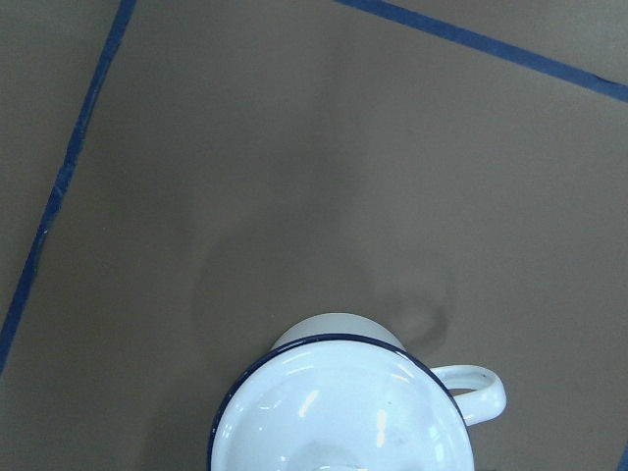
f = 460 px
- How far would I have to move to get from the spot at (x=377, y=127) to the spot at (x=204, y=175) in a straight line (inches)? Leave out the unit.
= 4.5
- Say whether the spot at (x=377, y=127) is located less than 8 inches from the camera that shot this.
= no
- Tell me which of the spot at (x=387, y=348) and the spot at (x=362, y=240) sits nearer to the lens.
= spot at (x=387, y=348)
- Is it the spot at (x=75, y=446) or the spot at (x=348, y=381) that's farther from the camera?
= spot at (x=75, y=446)
